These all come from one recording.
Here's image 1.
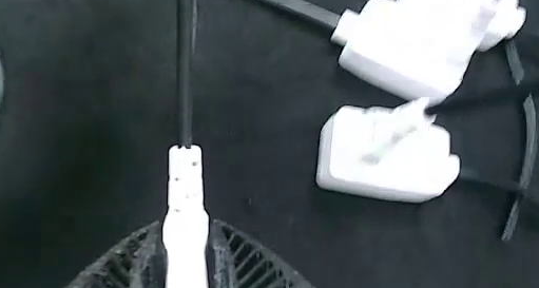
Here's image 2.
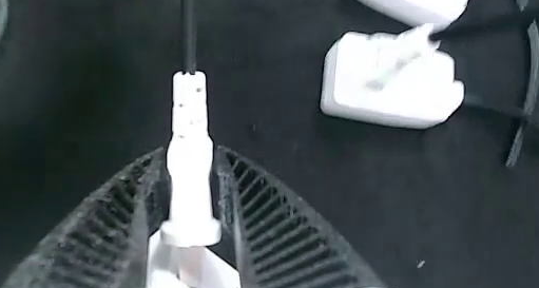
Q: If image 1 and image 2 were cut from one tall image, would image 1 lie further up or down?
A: up
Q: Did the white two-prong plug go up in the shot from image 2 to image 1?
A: no
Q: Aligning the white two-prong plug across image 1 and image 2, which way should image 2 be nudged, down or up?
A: down
